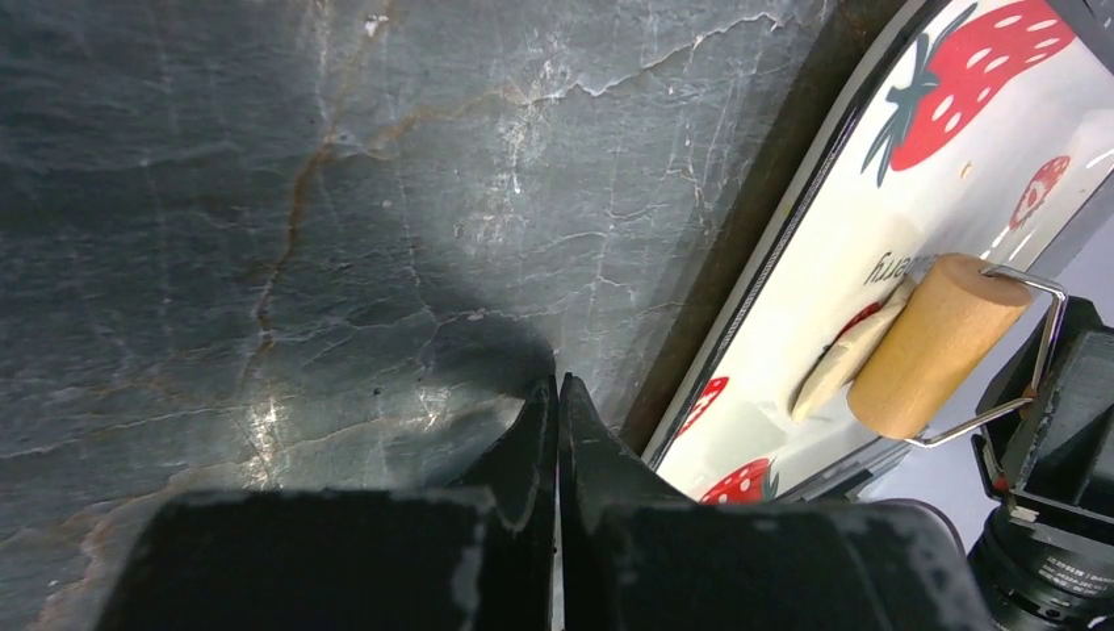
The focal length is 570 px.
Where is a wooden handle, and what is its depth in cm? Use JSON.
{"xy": [964, 308], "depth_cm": 25.3}
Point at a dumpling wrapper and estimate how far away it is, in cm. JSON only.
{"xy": [845, 358], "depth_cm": 27.3}
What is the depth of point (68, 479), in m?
0.09
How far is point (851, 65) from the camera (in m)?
0.14
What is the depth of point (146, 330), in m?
0.08
